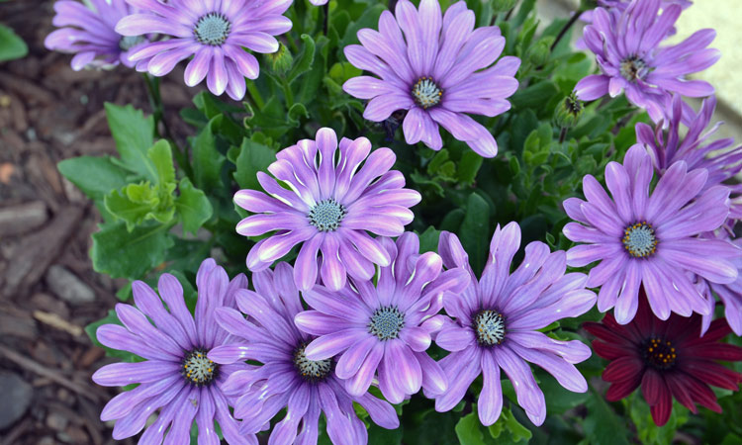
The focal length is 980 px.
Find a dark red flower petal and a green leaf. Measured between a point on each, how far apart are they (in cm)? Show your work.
Dark red flower petal: pixel (612, 350), depth ≈ 34.0 cm
Green leaf: pixel (130, 249), depth ≈ 37.3 cm
Offset across the image ≈ 18.0 cm
Depth offset = 37.3 - 34.0 = 3.3 cm
Straight-line distance = sqrt(offset across the image^2 + depth offset^2) = sqrt(18.0^2 + 3.3^2) = 18.3 cm
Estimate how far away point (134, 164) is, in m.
0.40
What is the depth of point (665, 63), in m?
0.37
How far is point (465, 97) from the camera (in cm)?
34.0
